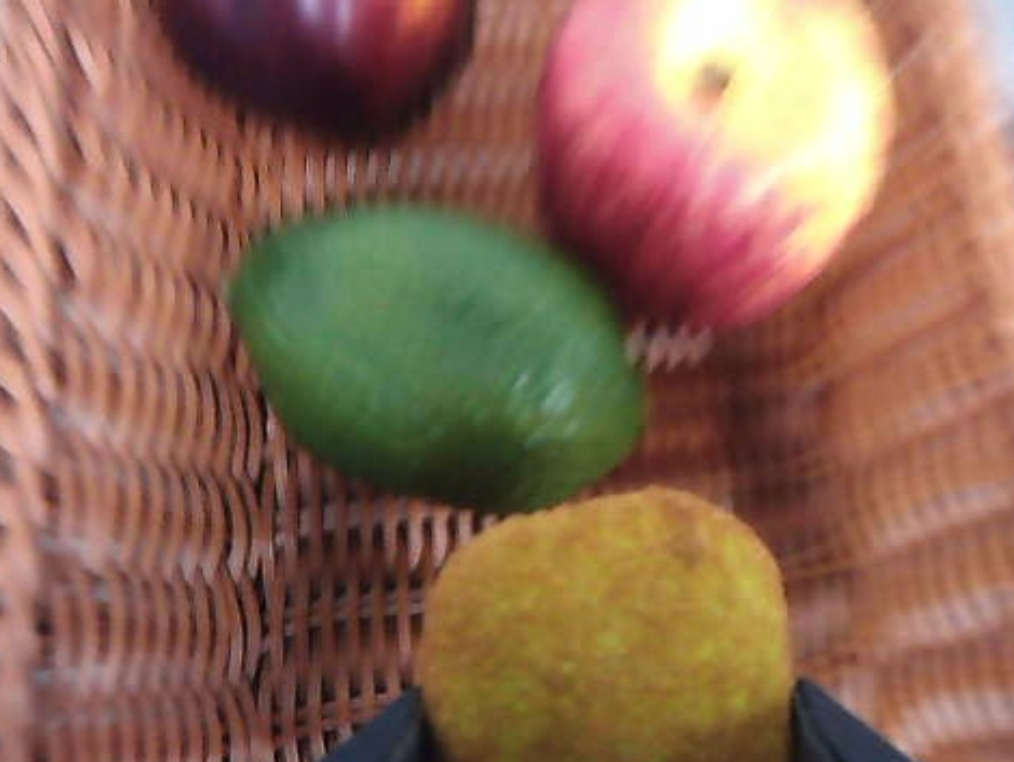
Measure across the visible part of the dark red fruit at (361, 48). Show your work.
Physical span ~ 6.2 cm
Opposite edges: (180, 48), (469, 48)
Span in pixels = 469 - 180 = 289 px
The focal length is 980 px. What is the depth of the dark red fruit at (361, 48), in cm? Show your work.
Distance = focal length * physical span / span in pixels = 980 * 6.2 / 289 = 21.0 cm
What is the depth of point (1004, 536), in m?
0.189
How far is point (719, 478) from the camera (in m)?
0.231
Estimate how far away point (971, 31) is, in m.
0.210
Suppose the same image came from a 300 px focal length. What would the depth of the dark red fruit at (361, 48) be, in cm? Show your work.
Distance = focal length * physical span / span in pixels = 300 * 6.2 / 289 = 6.4 cm
